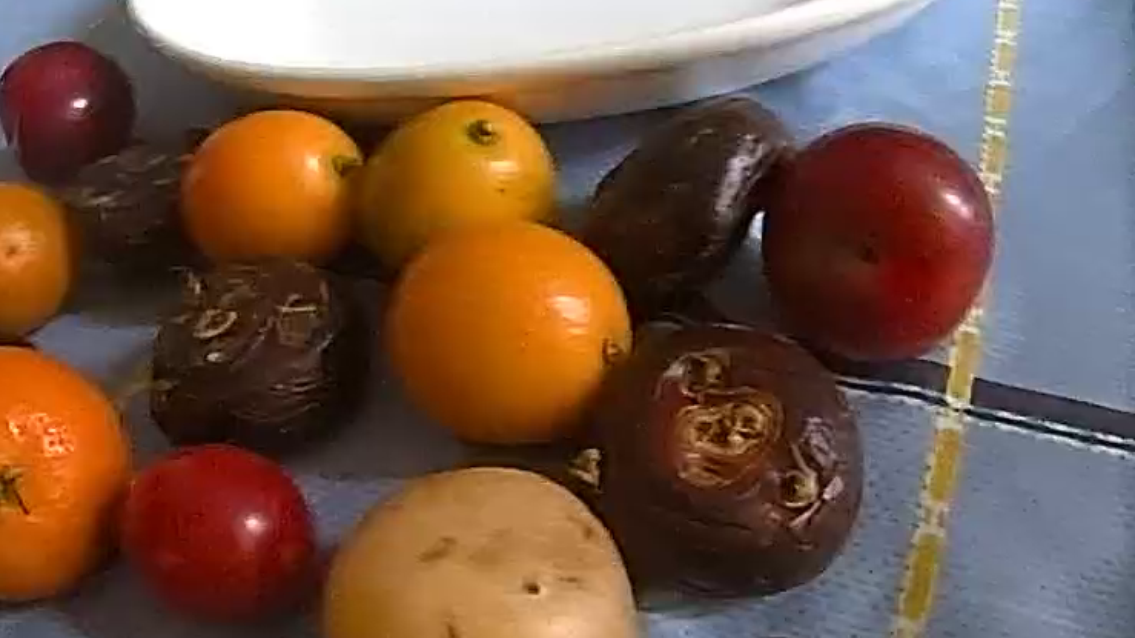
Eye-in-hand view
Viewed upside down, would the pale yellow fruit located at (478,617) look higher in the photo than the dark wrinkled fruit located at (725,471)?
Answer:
yes
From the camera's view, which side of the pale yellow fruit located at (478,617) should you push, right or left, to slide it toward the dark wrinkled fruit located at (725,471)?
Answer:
left
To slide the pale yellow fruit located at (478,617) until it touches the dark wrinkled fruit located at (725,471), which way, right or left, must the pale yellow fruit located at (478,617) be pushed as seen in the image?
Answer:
right
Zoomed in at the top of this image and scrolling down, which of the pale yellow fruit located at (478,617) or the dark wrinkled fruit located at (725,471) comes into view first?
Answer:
the dark wrinkled fruit
